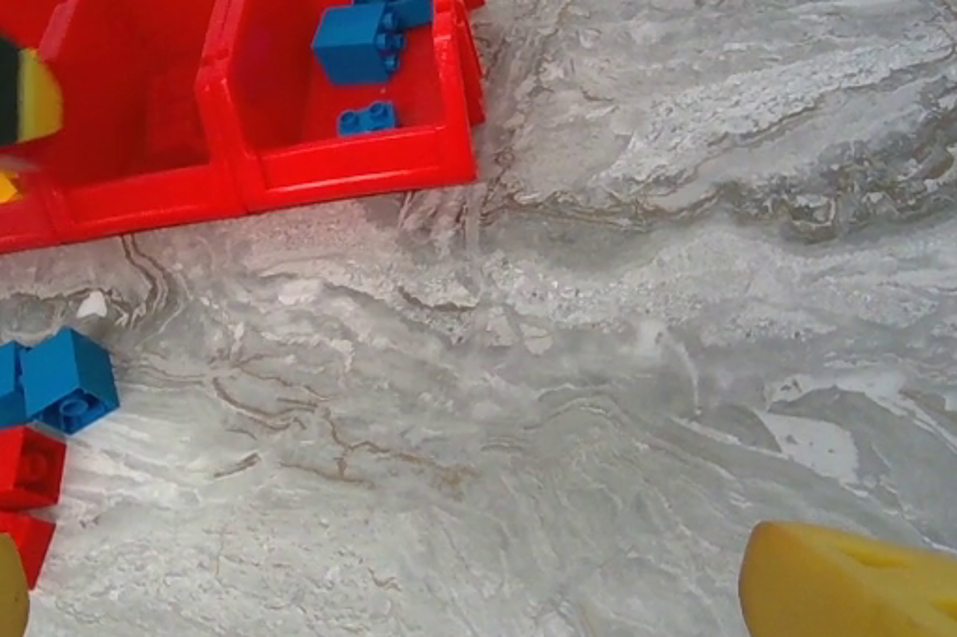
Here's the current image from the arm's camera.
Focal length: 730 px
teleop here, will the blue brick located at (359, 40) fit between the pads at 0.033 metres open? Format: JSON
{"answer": false}
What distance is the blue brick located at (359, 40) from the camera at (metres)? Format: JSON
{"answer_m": 0.40}
